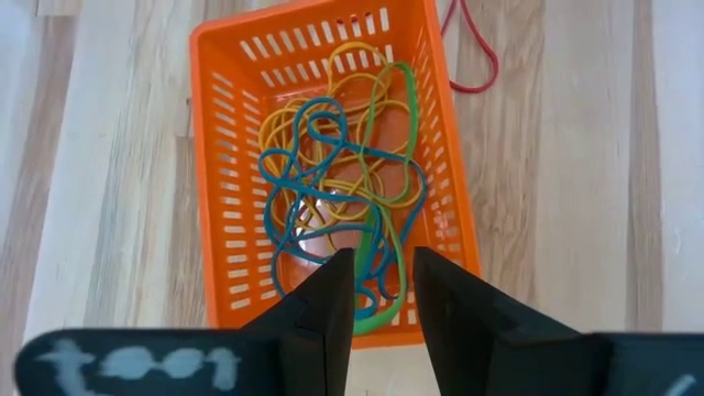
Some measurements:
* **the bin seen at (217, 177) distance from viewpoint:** 165 millimetres
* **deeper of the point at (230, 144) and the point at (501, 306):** the point at (230, 144)
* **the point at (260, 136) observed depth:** 202 millimetres
